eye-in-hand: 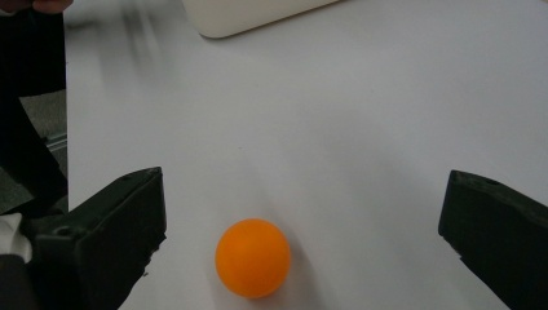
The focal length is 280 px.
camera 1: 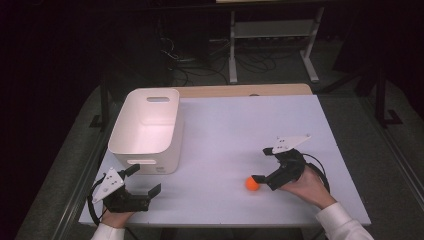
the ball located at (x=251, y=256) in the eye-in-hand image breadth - 0.039 metres.
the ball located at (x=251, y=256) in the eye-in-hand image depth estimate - 0.137 metres.
